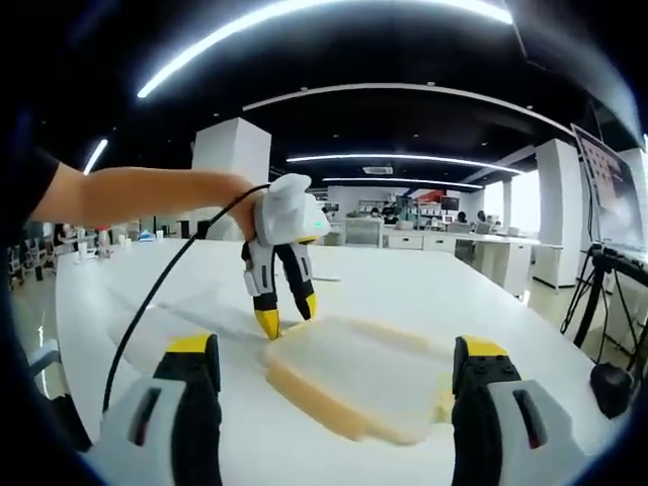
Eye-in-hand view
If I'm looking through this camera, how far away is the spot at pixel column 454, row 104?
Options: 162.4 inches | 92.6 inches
92.6 inches

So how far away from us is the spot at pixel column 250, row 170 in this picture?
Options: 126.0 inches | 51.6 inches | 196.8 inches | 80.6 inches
126.0 inches

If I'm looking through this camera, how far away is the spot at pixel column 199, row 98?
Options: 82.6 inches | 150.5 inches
82.6 inches

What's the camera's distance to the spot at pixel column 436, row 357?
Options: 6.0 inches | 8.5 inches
8.5 inches

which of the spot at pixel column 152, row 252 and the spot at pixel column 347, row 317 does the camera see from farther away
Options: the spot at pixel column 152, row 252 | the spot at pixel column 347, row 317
the spot at pixel column 152, row 252

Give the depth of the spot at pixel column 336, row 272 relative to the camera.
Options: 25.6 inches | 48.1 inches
25.6 inches

